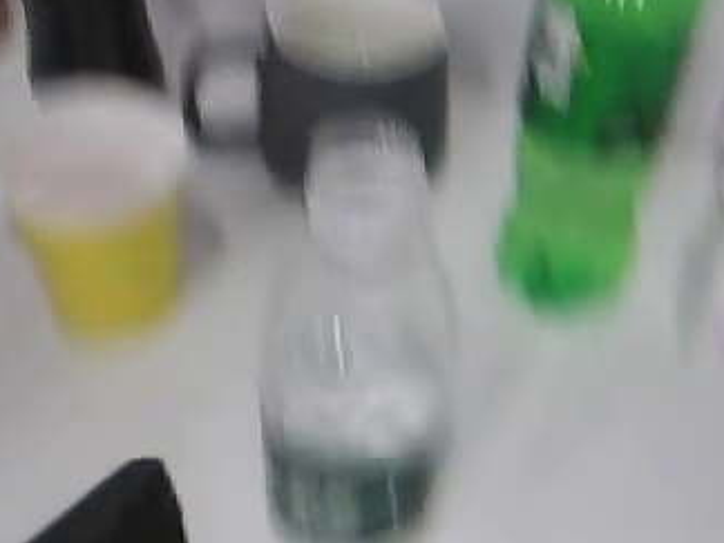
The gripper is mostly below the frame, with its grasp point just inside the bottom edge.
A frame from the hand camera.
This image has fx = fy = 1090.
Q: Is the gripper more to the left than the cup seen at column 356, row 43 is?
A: No.
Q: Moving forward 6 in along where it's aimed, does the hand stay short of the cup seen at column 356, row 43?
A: Yes.
